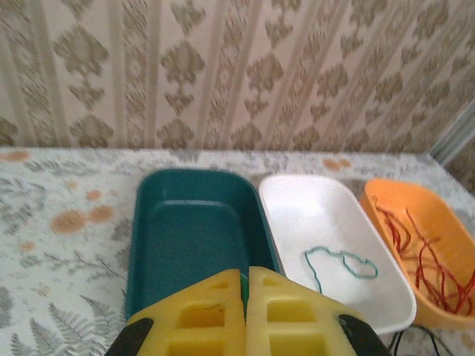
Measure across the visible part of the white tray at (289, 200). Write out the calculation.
Physical size ≈ 24.5 cm
Edges: (283, 174), (381, 333)
Size in the image = sqrt((381 - 283)^2 + (333 - 174)^2) = 187 px
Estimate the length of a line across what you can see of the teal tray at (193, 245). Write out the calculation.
Physical size ≈ 17.4 cm
Edges: (130, 248), (262, 207)
Size in the image = sqrt((262 - 130)^2 + (248 - 207)^2) = 138 px
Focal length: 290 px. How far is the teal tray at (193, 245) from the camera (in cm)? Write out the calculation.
Depth = focal length * physical size / size in the image = 290 * 17.4 / 138 = 36.6 cm
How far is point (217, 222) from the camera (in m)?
0.439
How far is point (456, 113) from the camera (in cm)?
70.8
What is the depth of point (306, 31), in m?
0.463
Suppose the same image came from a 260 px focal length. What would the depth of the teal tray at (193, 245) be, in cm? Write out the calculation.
Depth = focal length * physical size / size in the image = 260 * 17.4 / 138 = 32.8 cm
